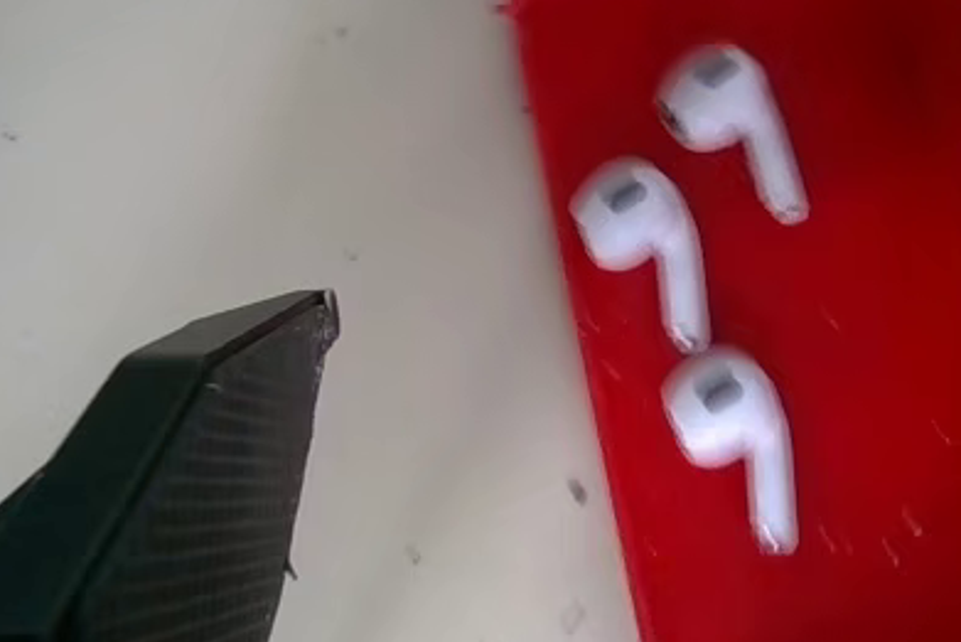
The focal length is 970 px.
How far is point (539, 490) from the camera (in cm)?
18.4
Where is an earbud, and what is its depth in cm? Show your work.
Location: (721, 399)
Edges: (702, 354), (781, 552)
Apparent size = √((781 − 702)² + (552 − 354)²) = 213 px
Physical size ≈ 3.7 cm
Distance = focal length × physical size / apparent size = 970 × 3.7 / 213 = 16.8 cm
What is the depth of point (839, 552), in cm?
17.3
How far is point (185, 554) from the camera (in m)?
0.07
